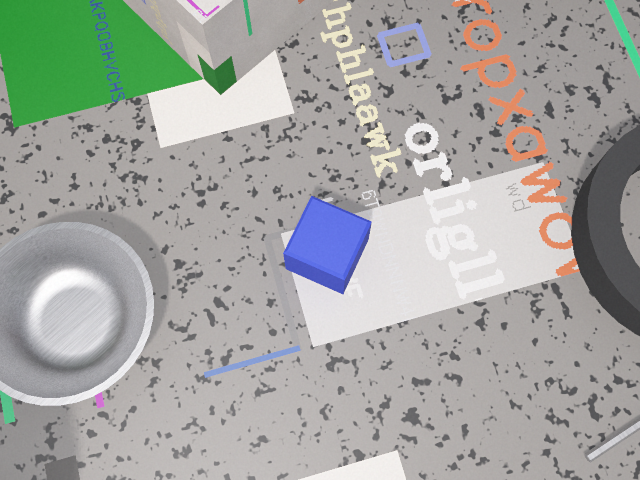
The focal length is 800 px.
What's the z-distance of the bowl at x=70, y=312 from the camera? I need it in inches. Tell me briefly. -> The bowl at x=70, y=312 sits about 14.0 in away.
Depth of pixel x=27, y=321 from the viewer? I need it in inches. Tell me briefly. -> That's 13.9 in.
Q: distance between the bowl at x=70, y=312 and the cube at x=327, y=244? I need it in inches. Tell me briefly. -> It's about 4.7 in.
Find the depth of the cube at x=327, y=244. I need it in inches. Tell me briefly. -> Roughly 13.3 in from the viewpoint.
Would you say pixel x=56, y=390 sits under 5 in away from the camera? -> No.
